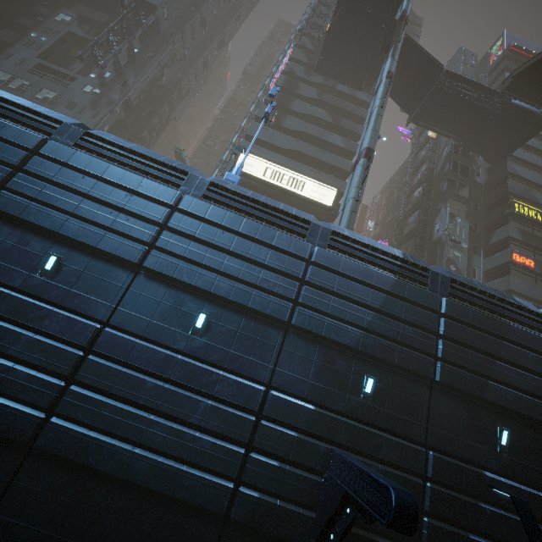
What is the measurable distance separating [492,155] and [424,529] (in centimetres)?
3715

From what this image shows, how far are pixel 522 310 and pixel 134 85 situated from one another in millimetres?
42112

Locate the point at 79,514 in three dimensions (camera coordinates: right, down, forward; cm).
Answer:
(-529, 672, 748)

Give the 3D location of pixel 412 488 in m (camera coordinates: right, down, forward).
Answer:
(4.67, 7.15, 8.91)

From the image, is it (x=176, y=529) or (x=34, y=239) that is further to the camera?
(x=34, y=239)

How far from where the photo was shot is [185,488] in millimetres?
7910

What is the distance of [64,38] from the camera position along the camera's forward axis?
33.1 meters

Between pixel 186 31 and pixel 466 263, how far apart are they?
47.2 meters

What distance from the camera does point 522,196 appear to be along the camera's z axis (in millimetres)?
29406

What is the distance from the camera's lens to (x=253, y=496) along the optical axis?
26.6 feet

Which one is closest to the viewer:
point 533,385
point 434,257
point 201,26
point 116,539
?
point 116,539

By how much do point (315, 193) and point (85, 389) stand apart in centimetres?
2376

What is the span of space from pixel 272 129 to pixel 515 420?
29936mm

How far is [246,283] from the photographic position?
34.6 feet

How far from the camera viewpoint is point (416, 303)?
37.6 ft

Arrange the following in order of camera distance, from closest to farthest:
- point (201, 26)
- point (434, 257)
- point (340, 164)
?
point (434, 257), point (340, 164), point (201, 26)

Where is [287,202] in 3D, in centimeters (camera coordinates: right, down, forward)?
(168, -695, 2762)

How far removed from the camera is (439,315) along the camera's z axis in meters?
11.6

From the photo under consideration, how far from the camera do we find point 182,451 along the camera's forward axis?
26.9 ft

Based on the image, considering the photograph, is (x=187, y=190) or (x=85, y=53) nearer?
(x=187, y=190)

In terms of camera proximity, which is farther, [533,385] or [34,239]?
[533,385]

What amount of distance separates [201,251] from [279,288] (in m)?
3.39

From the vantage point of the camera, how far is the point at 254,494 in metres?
8.16
